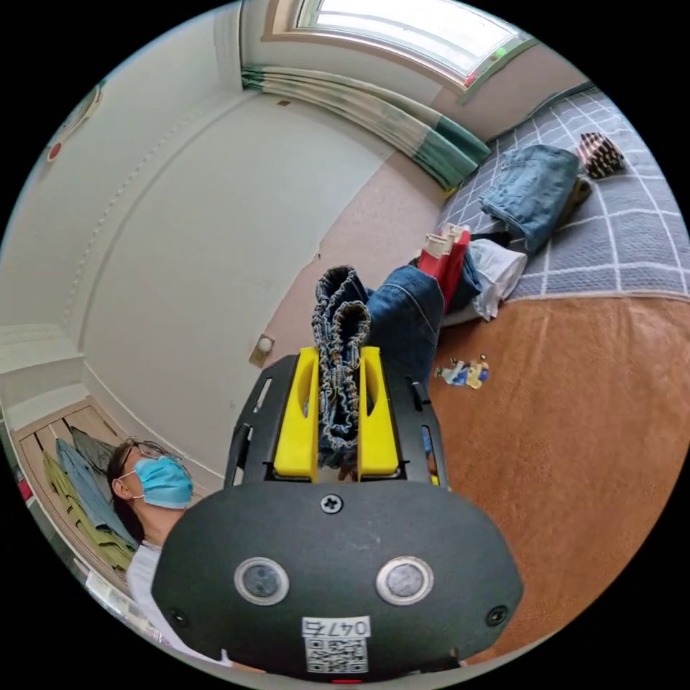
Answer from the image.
(1) Along the viewing direction, how far away is the spot at (x=256, y=226), in centimetres?
Solution: 99 cm
(2) Guess how far the spot at (x=255, y=335) is from the lens. Answer in centimetres.
Solution: 107 cm
(3) Along the viewing direction, how far away is the spot at (x=208, y=422), in centimetres?
Solution: 104 cm
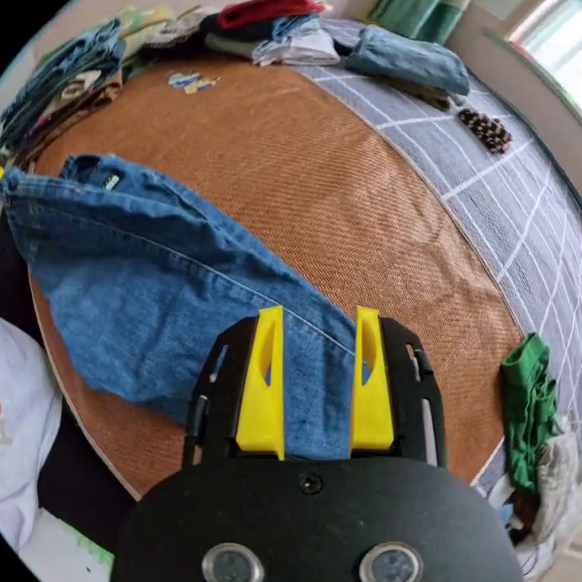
(4) Along the viewing direction, how far away is the spot at (x=398, y=142), in centimetres?
Solution: 35 cm
(5) Guess how far the spot at (x=344, y=365) is from the lens. Answer in centimetres.
Solution: 24 cm
(6) Along the viewing direction, how far away is the spot at (x=488, y=457), in centimetres?
Solution: 21 cm
